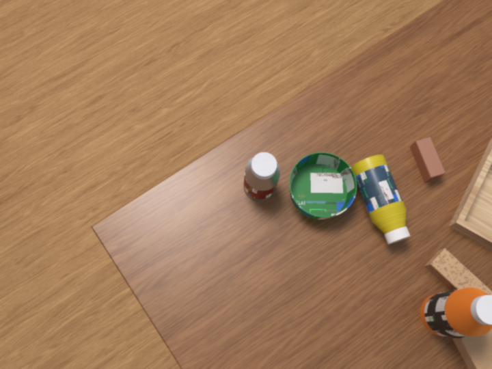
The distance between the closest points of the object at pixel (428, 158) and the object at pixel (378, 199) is 2.0 inches.
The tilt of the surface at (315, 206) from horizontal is 0 deg.
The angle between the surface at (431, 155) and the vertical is 90 deg.
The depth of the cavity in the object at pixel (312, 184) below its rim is 1.3 inches.
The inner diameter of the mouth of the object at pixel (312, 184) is 3.4 inches.
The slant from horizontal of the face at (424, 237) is 0 deg.
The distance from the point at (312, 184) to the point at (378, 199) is 3.6 inches.
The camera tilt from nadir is 16 deg.
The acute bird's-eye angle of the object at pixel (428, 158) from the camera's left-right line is 73 deg.
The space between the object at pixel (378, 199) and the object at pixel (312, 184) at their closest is 0.2 inches.
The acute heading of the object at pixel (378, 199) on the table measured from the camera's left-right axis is 72 deg.
